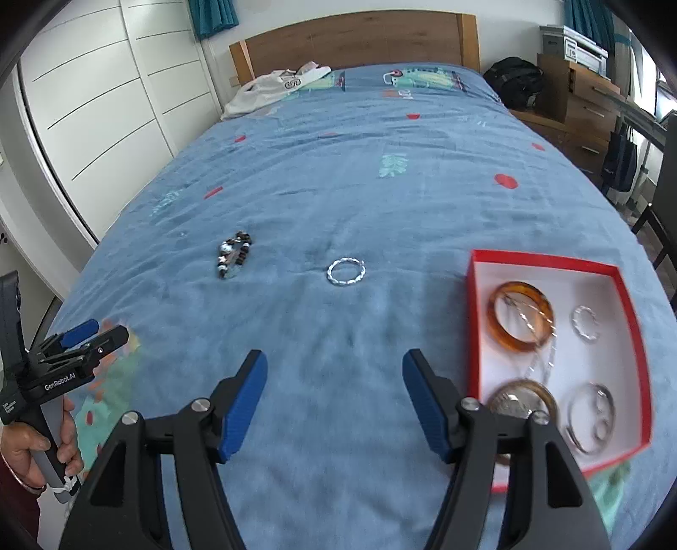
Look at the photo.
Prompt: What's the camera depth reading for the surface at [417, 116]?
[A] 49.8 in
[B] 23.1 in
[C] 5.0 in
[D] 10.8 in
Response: [B] 23.1 in

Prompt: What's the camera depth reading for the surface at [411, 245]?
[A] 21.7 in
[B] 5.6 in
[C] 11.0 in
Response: [C] 11.0 in

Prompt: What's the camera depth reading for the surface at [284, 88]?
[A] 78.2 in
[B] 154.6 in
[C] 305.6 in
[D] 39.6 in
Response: [D] 39.6 in

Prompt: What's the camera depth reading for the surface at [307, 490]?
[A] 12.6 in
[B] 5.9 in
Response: [B] 5.9 in

